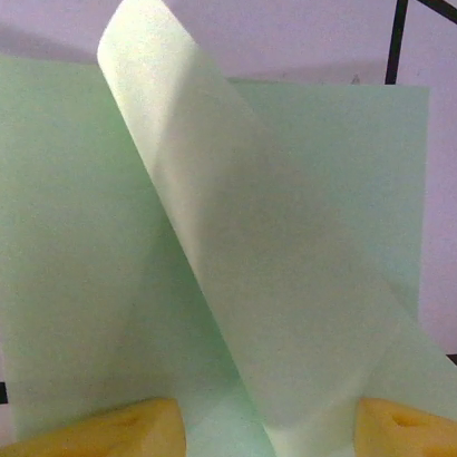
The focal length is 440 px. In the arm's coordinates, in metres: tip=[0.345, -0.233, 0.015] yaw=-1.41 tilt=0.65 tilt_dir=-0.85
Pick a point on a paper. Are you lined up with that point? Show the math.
Paper: pixel (317, 330)
Spot straight below the gripper: (251, 409)
Error right in the image ~ 0.013 m
Error up in the image ~ 0.018 m
Image right, in the arm's axes = (cos(yaw), sin(yaw)) = (cos(-1.41), sin(-1.41)) = (0.160, -0.987)
Image up, in the arm's axes = (-sin(yaw), cos(yaw)) = (0.987, 0.160)
Move = error right * image right + error up * image up = 0.013 * (0.160, -0.987) + 0.018 * (0.987, 0.160) = (0.020, -0.010) m
New position = tip + move = (0.345, -0.233) + (0.020, -0.010) = (0.365, -0.243) m
Length of the move = sqrt(0.020**2 + (-0.010)**2) = 0.022 m
Lined up (within 0.02 m)? 0.022 >= 0.02, so no
